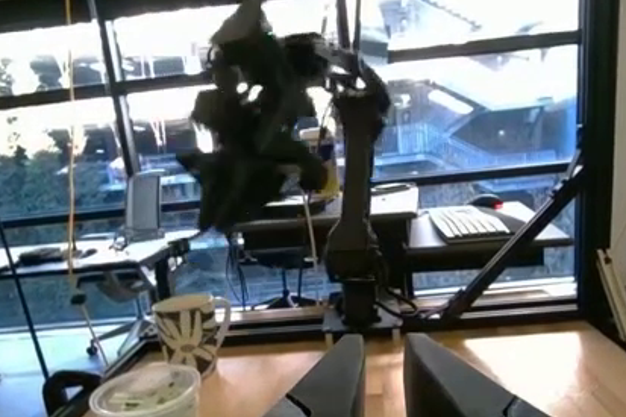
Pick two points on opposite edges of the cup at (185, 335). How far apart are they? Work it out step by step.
Physical size ≈ 9.5 cm
Edge pixels: (159, 335), (225, 335)
Size in the image = 225 - 159 = 66 px
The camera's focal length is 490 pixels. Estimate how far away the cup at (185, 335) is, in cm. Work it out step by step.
Distance = focal length × physical size / size in the image = 490 × 9.5 / 66 = 70.5 cm
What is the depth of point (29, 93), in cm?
330.0
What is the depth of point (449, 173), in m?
3.199
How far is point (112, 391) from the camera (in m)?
0.501
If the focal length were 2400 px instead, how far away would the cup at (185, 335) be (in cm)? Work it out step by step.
Distance = focal length × physical size / size in the image = 2400 × 9.5 / 66 = 345.5 cm
